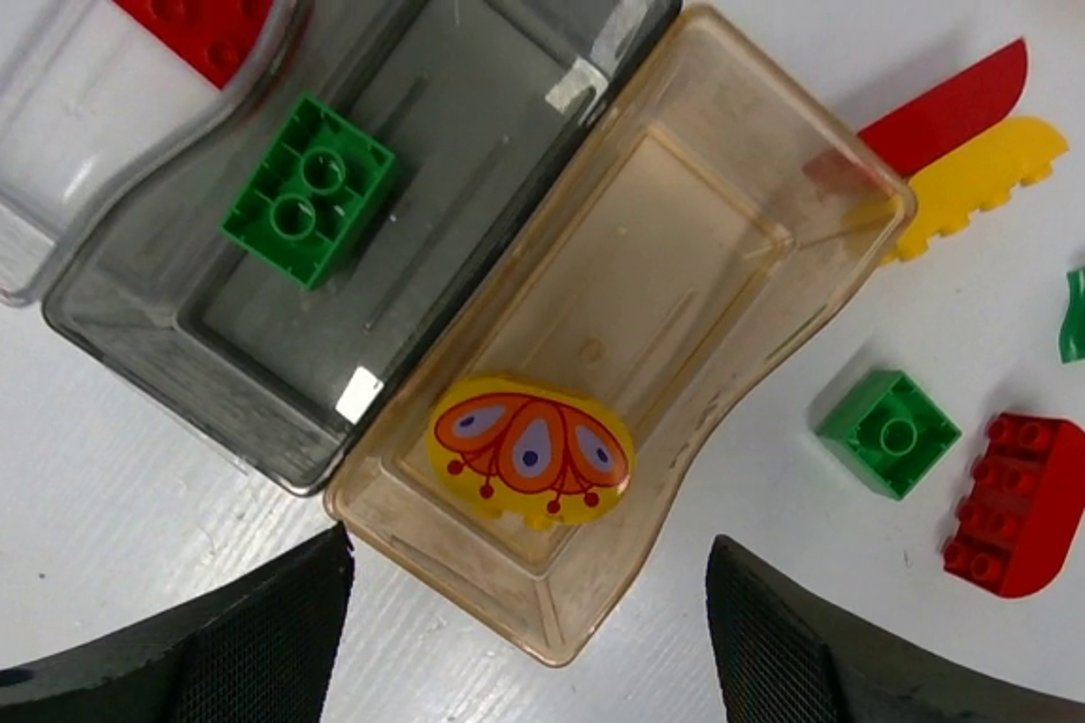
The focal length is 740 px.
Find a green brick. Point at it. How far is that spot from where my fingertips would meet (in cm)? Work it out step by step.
Where the fingertips would meet: at (524, 545), depth ≈ 14.9 cm
Green brick: at (312, 191), depth ≈ 21.8 cm
Forward = object depth - fingertip depth = 21.8 - 14.9 = 6.9 cm
Right of the fingertips ≈ -6.6 cm
Down from the fingertips ≈ -9.6 cm
Distance = sqrt(forward^2 + right^2 + down^2) = sqrt(6.9^2 + (-6.6)^2 + (-9.6)^2) = 13.5 cm
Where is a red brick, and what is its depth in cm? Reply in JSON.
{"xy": [199, 31], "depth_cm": 20.3}
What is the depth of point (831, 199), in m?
0.217
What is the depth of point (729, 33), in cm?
18.2
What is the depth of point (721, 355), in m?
0.251
